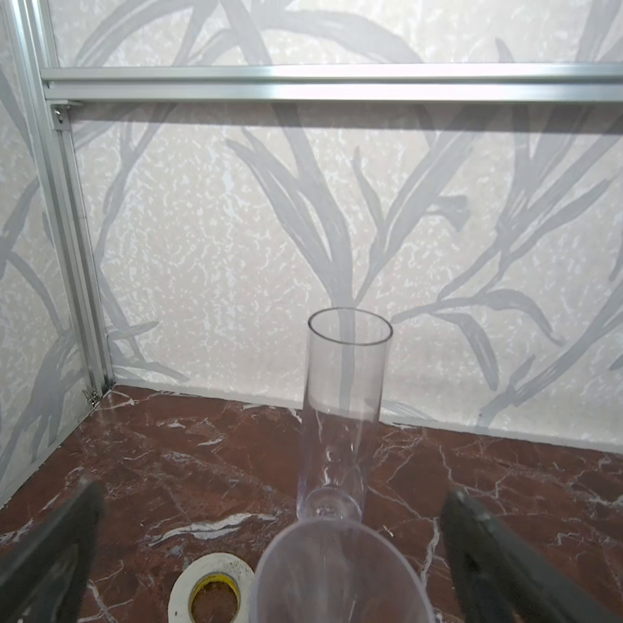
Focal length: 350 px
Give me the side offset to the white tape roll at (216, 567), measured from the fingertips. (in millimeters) left: 43 mm
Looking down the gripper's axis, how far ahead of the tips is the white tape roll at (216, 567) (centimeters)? 11.8 cm
